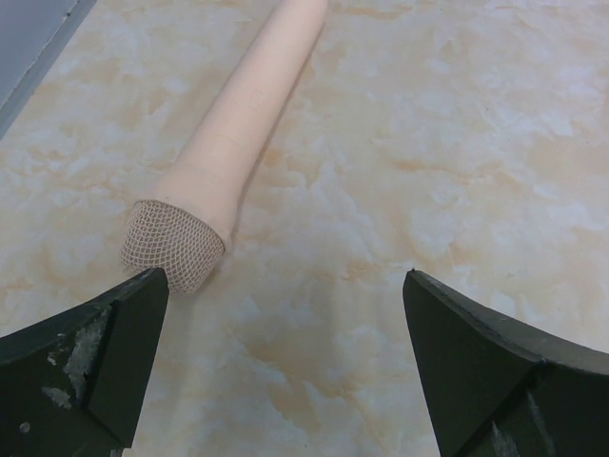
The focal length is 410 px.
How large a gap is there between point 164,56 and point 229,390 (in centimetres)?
21.8

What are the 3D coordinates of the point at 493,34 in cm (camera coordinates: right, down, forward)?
(13.0, -13.4, 29.0)

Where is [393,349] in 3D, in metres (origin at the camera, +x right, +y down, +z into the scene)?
(0.042, 0.057, 0.197)

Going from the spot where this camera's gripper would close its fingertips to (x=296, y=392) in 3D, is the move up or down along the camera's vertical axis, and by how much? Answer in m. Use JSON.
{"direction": "down", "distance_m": 0.055}

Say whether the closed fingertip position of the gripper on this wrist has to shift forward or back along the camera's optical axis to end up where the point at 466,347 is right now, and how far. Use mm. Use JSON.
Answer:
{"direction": "back", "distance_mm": 50}

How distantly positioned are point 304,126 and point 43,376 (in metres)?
0.20

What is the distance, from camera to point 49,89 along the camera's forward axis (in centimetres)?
25.9

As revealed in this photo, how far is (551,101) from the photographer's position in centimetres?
26.5

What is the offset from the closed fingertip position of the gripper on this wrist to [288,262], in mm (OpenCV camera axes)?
(0, -2, 64)

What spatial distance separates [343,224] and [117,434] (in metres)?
0.15

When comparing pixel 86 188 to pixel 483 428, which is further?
pixel 86 188

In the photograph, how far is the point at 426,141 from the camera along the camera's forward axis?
24.8 centimetres

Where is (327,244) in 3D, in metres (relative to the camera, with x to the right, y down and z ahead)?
(0.012, 0.008, 0.218)

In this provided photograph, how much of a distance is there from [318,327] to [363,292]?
0.094 ft

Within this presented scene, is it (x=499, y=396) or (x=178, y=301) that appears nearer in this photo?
(x=499, y=396)

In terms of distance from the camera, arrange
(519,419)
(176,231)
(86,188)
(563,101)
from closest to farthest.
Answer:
(519,419), (176,231), (86,188), (563,101)

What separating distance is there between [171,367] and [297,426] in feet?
0.21

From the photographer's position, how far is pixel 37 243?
212 millimetres

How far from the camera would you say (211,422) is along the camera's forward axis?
0.18 meters

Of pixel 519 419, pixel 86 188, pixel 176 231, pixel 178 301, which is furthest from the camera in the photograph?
pixel 86 188

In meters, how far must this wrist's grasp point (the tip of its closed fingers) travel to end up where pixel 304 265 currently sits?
0.06

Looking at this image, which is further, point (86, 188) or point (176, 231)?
point (86, 188)

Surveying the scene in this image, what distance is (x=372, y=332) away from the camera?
0.656 feet

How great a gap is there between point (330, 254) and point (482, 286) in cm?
7.8

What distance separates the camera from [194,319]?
199 mm

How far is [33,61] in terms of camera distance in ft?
0.97

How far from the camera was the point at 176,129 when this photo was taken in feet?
0.81
